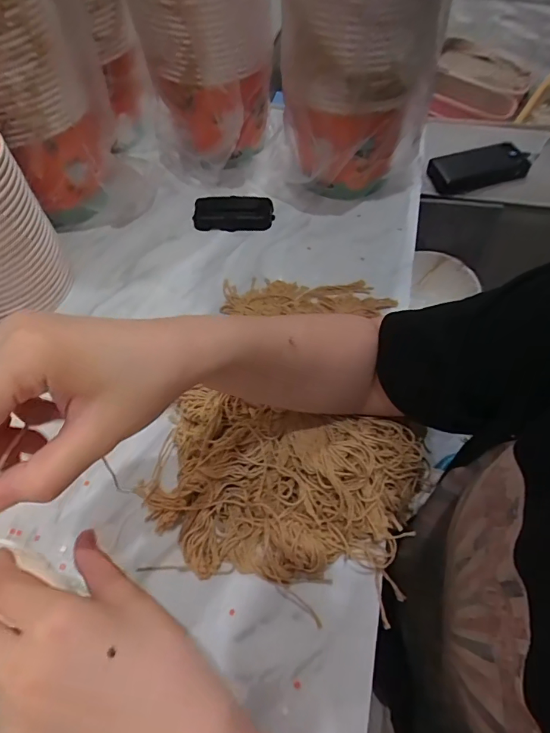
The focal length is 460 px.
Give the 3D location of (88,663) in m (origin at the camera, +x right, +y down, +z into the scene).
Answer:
(-0.086, 0.137, 0.214)

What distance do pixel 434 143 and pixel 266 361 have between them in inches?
26.24

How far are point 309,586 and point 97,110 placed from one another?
552 mm

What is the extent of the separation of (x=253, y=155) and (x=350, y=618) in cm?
60.2

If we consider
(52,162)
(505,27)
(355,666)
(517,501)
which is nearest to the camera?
(517,501)

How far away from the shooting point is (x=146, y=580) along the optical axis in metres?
0.397

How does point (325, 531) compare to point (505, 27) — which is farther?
point (505, 27)

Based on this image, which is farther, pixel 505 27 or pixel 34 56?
pixel 505 27

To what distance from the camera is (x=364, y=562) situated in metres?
0.399

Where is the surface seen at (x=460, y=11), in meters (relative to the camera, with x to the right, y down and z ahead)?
(0.515, -0.987, 1.285)

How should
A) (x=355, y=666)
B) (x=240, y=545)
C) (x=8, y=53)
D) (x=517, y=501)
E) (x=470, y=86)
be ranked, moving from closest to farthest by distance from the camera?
(x=517, y=501), (x=355, y=666), (x=240, y=545), (x=8, y=53), (x=470, y=86)

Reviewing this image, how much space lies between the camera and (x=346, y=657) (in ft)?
1.198

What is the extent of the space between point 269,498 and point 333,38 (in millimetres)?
472

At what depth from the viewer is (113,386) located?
0.216 metres

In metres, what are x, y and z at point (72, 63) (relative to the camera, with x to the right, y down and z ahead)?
(-0.221, -0.332, 0.507)

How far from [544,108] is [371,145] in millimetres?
734

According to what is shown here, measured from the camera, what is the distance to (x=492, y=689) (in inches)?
11.50

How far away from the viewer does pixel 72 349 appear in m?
0.206

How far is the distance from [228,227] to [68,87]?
23.7 centimetres

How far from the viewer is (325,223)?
630 mm

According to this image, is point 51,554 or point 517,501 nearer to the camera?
point 517,501

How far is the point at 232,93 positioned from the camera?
0.558 meters

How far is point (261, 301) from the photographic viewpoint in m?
0.552
